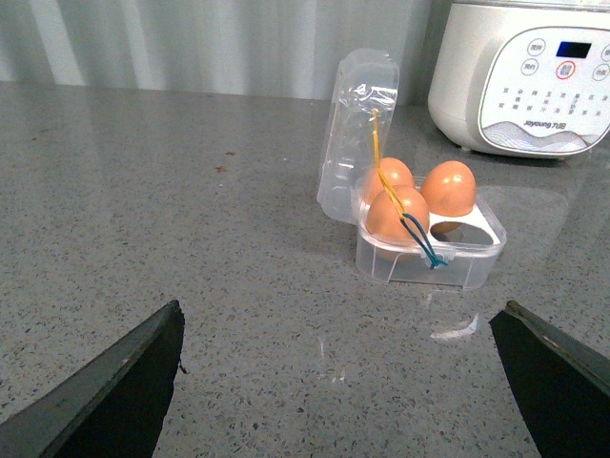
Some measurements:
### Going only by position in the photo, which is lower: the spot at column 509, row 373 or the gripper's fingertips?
the spot at column 509, row 373

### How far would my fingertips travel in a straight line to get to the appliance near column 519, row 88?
0.428 m

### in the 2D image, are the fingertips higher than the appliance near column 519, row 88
no

